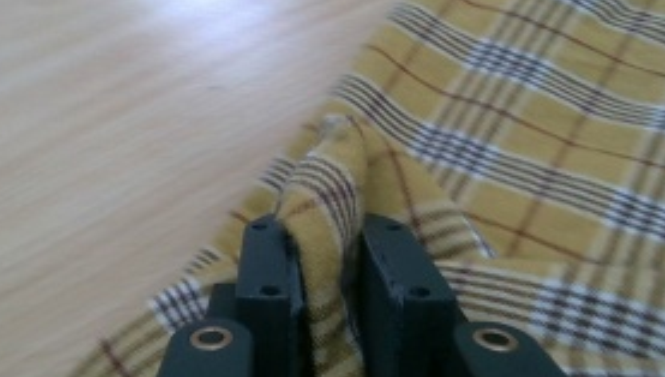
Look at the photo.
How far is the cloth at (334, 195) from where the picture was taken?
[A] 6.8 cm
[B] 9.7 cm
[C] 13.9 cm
B

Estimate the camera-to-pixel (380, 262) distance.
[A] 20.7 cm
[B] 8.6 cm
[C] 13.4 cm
B

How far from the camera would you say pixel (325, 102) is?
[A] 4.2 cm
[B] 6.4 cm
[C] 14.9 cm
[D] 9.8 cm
C

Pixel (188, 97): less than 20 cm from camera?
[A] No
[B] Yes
B

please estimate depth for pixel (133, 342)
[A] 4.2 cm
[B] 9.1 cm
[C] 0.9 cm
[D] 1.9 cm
B

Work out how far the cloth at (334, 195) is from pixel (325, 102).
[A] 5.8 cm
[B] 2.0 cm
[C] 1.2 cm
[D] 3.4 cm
A

